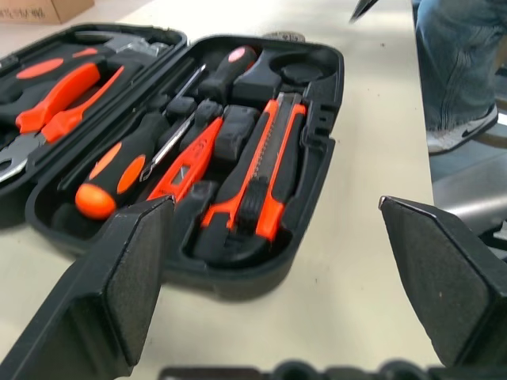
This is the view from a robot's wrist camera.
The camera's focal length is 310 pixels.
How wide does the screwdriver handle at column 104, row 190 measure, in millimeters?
About 24 mm
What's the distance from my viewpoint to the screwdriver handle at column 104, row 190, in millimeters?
About 170 mm
